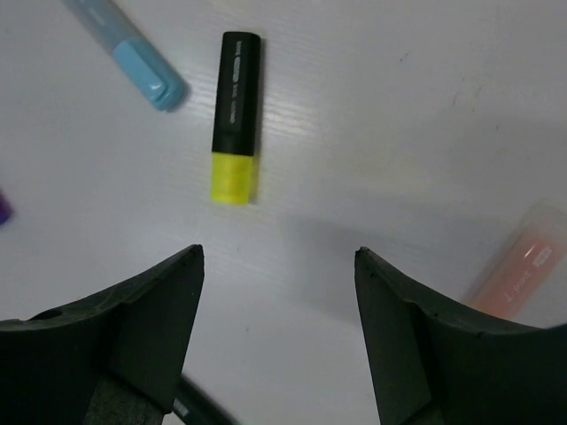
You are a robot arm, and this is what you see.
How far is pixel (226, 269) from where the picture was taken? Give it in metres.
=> 0.249 m
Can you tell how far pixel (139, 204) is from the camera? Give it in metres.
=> 0.253 m
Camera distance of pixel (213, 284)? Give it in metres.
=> 0.254 m
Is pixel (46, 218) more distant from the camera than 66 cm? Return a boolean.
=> false
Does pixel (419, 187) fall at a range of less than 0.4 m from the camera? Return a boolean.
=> true
